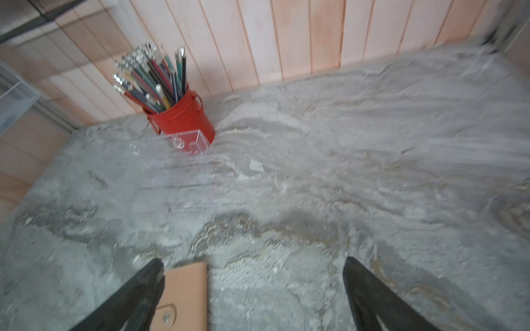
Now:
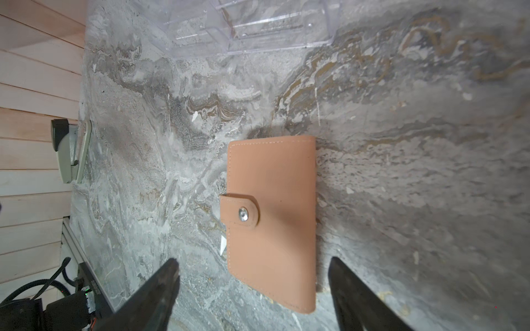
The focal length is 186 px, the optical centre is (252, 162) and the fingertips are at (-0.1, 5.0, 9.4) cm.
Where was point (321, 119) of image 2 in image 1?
[210, 254]
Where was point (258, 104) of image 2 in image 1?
[180, 248]
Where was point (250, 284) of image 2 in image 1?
out of view
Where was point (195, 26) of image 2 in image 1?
[146, 203]
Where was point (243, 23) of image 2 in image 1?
[175, 207]
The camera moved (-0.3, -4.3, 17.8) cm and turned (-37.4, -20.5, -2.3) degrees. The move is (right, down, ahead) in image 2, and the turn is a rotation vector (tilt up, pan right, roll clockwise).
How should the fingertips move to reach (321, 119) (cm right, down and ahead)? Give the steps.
In image 1: (210, 254)
Lens distortion: small
Without the rotation = (210, 254) rotated by (37.4, 20.5, 2.3) degrees = (280, 124)
Disparity in x = 280 - 321 = -41 px
Pixels from centre = 280 - 252 = 28 px
Depth = (focal length * move right - pixels from centre * move ahead) / disparity = (186 * (-0.3) - 28 * 17.8) / (-41) = (-55.8 - 498.4) / (-41) = -554.2 / (-41) = 13.5 cm
Right of the camera = (x - centre x) * depth / focal length = (321 - 252) * 13.5 / 186 = 5.0 cm
Down from the camera = (y - centre y) * depth / focal length = (119 - 162) * 13.5 / 186 = -3.1 cm
Offset = (right, down, depth) - fingertips = (5.0, -3.1, 13.5) - (-0.1, 5.0, 9.4) = (5.1, -8.1, 4.1) cm
Would the fingertips close on that exact spot? no
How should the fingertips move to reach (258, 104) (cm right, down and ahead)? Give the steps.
In image 1: (180, 248)
Lens distortion: small, but non-square pixels can throw off triangulation
Depth ~ 16.0 cm
Right of the camera ~ 0.5 cm
Down from the camera ~ -4.7 cm
Offset = (right, down, depth) - fingertips = (0.5, -4.7, 16.0) - (-0.1, 5.0, 9.4) = (0.6, -9.7, 6.6) cm
Would the fingertips close on that exact spot? no
